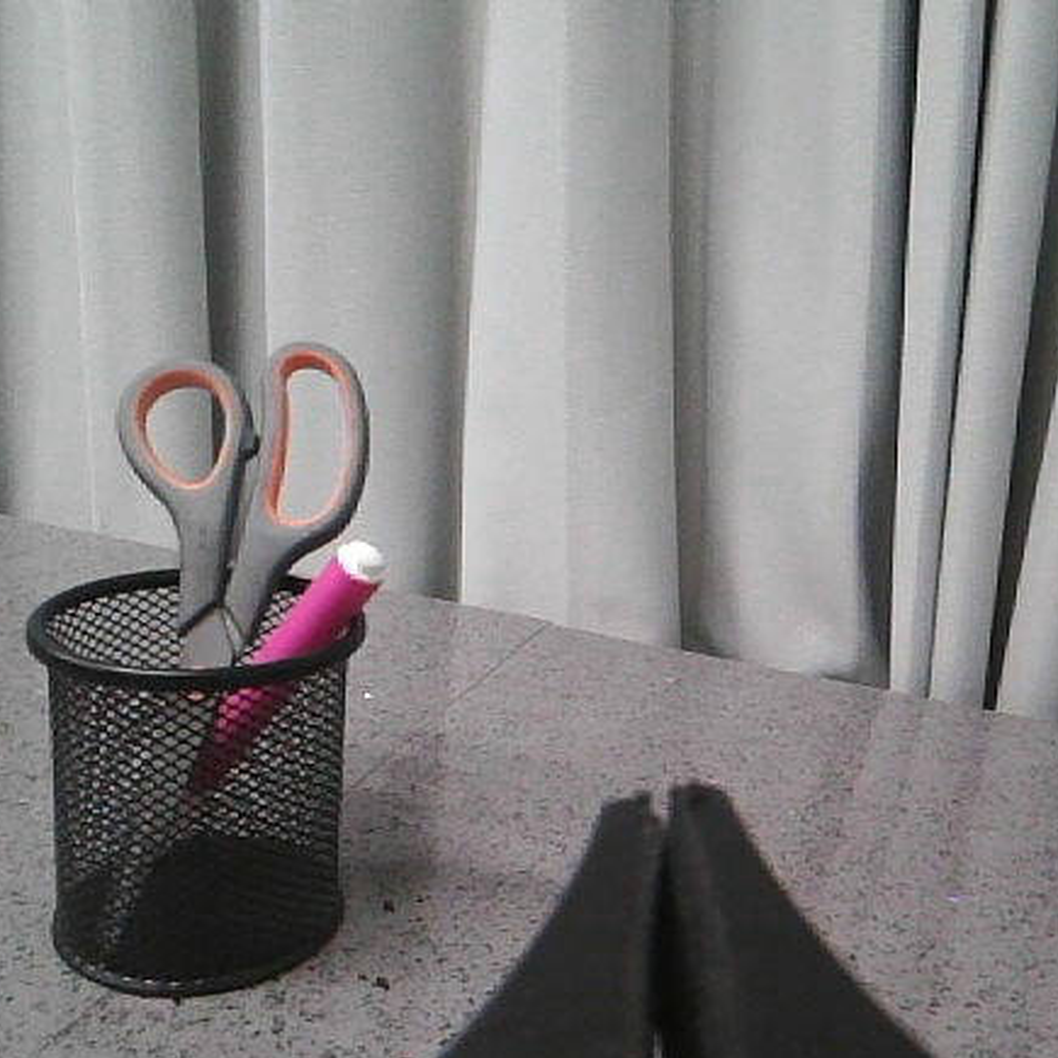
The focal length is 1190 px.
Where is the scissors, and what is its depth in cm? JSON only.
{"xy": [237, 536], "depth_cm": 38.0}
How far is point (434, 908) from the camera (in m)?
0.383
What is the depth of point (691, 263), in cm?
62.9
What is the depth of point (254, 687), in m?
0.312
